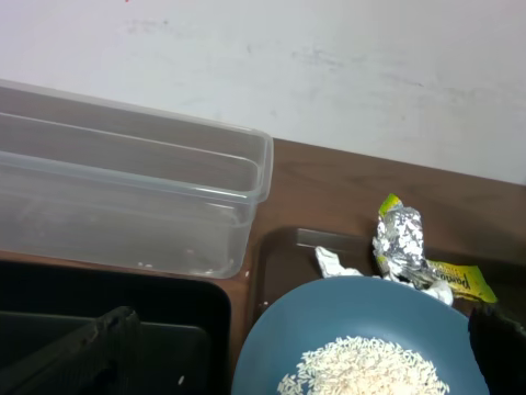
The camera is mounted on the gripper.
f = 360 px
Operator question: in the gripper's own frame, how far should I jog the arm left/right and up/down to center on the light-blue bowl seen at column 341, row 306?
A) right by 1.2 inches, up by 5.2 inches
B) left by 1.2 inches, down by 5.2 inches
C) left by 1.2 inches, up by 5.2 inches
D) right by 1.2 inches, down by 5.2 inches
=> D
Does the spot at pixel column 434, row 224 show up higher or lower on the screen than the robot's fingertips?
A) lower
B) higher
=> B
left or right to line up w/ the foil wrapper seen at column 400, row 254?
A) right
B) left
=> A
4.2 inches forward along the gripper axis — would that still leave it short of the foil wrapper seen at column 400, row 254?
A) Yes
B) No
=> A
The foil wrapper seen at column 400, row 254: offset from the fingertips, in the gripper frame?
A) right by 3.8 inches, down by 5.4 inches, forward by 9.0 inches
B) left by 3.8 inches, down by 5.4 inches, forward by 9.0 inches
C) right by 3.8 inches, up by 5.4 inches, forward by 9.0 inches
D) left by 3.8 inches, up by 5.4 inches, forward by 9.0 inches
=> A
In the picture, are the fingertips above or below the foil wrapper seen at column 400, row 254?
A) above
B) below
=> B
